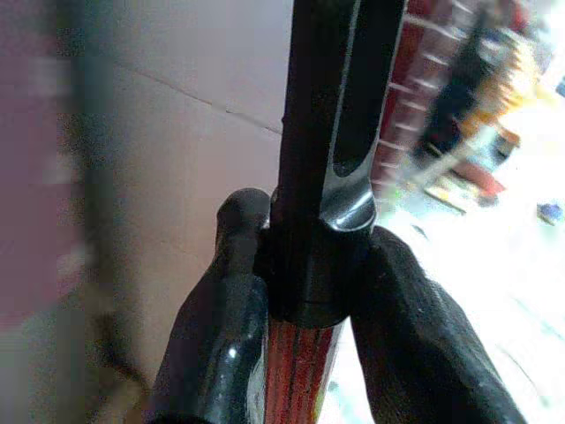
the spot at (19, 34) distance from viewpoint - 307 mm
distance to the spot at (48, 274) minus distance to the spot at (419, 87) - 157 mm
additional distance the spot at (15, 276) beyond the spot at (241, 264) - 321 mm
